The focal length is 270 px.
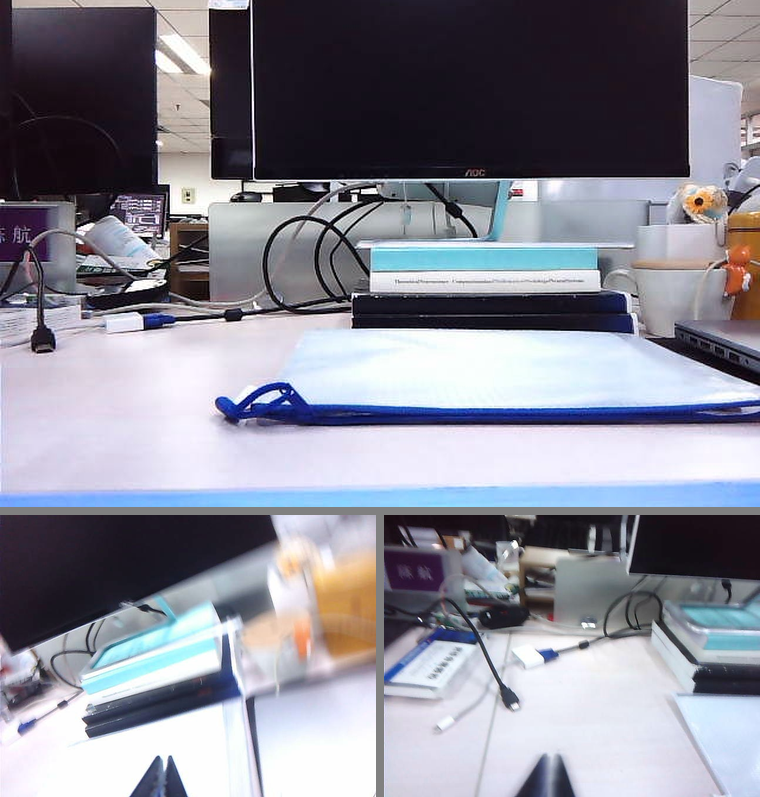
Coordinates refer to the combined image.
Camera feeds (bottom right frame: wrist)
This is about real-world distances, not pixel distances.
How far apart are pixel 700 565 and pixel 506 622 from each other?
1.335 ft

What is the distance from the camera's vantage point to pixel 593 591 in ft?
2.044

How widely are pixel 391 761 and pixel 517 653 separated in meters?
0.260

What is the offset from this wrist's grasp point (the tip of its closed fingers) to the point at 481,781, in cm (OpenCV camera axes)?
(-9.5, 9.8, 19.8)

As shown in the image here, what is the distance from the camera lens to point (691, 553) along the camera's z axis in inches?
17.00

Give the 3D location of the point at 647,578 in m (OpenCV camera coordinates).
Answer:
(0.155, -0.171, 0.588)

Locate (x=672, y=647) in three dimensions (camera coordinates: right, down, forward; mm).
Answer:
(188, -18, 524)

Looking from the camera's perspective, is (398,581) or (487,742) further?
(398,581)

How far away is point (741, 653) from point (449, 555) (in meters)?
0.584

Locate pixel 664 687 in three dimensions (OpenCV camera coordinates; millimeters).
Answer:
(155, 56, 475)

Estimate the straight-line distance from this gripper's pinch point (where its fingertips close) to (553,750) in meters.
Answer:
0.256

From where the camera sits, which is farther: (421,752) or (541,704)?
(541,704)

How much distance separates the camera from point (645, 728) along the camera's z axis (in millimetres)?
384

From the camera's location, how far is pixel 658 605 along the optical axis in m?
0.632

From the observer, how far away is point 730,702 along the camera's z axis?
45.2 cm

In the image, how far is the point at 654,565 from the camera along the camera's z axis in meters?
0.435

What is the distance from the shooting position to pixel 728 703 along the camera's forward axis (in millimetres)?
448

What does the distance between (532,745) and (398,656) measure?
320mm

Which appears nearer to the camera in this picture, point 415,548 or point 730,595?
point 415,548

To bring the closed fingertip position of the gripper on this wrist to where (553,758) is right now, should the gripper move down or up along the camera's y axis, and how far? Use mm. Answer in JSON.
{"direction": "down", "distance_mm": 86}

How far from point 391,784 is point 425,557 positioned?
0.430 metres

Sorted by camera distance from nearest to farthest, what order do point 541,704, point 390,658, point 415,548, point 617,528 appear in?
point 541,704, point 390,658, point 415,548, point 617,528

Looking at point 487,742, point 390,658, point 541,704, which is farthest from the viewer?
point 390,658

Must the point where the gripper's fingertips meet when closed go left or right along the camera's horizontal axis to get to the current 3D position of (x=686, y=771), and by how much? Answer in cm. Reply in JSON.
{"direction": "right", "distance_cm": 14.2}

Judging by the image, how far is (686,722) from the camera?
1.306 feet

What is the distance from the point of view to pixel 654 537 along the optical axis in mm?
411

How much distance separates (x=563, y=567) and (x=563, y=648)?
18.1 cm
